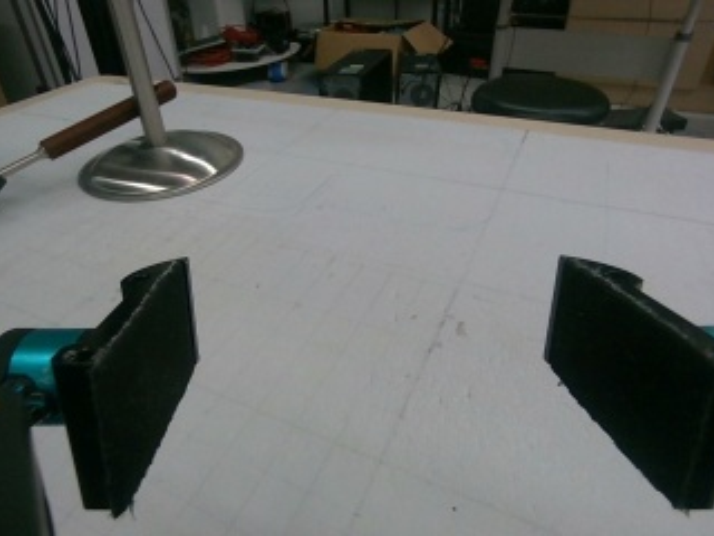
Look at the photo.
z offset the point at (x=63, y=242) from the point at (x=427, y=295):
4.8 cm
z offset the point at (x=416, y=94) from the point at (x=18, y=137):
133.3 cm
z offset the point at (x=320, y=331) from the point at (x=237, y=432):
5.1 cm
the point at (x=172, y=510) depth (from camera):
17.9 cm
